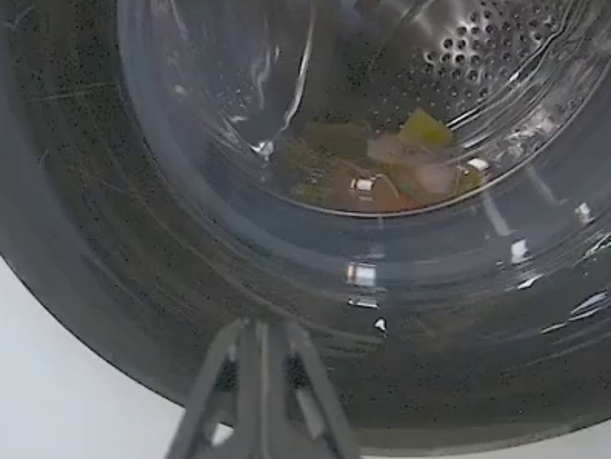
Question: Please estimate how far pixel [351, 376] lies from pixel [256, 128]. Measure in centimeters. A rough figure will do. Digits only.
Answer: 16

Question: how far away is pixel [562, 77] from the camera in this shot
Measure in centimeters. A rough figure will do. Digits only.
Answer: 44

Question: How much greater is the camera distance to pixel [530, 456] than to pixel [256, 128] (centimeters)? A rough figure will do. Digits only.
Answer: 8

